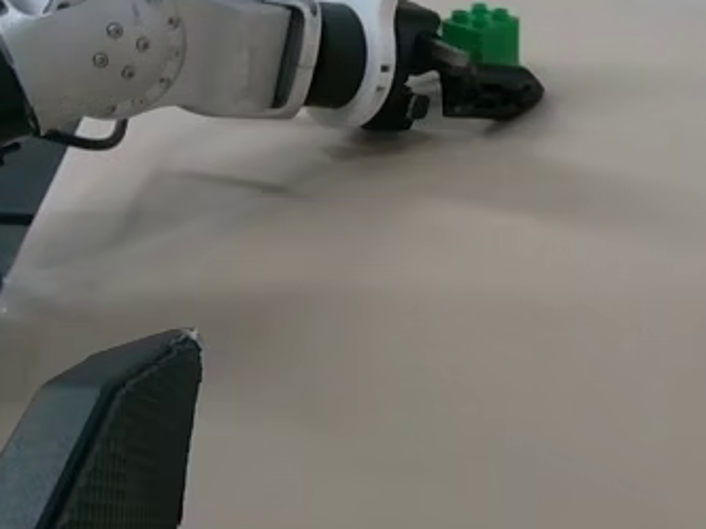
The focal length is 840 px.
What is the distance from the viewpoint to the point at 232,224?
0.362 metres

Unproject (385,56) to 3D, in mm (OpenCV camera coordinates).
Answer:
(15, -95, 383)

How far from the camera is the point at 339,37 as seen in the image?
0.377m

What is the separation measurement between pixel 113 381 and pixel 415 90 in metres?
0.350

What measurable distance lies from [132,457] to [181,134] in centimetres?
37.6

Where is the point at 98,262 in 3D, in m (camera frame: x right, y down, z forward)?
(-0.103, -0.001, 0.346)

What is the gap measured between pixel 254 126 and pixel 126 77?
116mm

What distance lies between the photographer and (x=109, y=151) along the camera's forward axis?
0.433 m

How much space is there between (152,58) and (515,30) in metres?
0.200

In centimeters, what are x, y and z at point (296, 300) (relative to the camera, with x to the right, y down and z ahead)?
(-2.1, 1.3, 31.2)

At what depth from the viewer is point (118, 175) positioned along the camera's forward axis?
0.408m

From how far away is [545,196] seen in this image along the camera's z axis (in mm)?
359

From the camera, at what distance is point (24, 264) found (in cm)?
34.8

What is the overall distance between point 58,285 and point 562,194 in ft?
0.691

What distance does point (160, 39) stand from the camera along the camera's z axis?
328 millimetres

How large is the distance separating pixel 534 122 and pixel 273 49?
0.139m

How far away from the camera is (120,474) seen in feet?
0.244

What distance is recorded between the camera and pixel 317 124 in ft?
1.388
